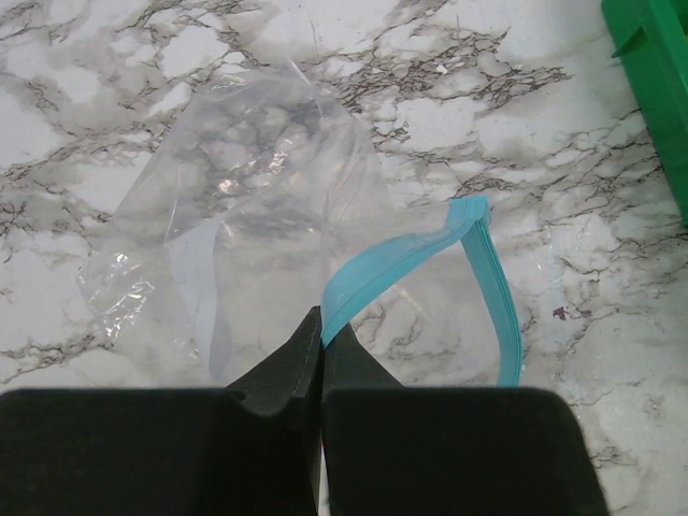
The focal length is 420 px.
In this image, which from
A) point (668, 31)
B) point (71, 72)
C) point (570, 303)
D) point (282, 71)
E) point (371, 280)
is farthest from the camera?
point (71, 72)

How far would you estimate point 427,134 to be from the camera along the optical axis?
31.1cm

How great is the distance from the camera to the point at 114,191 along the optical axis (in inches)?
13.35

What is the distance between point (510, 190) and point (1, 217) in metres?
0.410

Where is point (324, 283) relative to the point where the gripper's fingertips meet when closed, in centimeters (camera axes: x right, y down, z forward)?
(-1.0, -0.4, 16.0)

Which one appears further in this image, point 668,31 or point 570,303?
point 570,303

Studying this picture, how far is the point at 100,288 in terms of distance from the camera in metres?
0.333

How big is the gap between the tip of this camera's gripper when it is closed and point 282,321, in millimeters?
169

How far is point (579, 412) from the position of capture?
281mm

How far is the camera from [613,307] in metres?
0.284

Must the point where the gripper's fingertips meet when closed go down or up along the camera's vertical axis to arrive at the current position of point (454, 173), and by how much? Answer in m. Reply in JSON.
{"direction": "up", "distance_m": 0.084}

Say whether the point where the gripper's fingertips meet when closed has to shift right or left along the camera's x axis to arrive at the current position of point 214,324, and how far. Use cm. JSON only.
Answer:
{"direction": "left", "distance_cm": 9.3}

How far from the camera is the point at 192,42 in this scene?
13.48 inches

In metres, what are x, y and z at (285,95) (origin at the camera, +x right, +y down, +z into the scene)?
(-0.048, -0.130, 0.325)

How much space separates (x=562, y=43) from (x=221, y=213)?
0.926ft

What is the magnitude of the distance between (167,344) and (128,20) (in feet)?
0.895

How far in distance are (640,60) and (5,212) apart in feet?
1.621

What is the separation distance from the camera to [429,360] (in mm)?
296

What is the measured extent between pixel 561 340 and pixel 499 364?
0.149 ft

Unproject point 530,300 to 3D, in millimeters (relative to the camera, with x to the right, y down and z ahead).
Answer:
(127, 26, 291)

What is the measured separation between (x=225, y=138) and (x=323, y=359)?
0.274 metres

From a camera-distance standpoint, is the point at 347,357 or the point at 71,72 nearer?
the point at 347,357

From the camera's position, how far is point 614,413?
278mm

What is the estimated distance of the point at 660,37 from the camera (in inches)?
9.35

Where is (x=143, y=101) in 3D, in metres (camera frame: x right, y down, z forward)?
(-0.168, -0.133, 0.343)

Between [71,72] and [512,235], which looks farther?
[71,72]

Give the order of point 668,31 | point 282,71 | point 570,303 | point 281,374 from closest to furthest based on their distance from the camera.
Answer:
point 281,374 → point 668,31 → point 570,303 → point 282,71
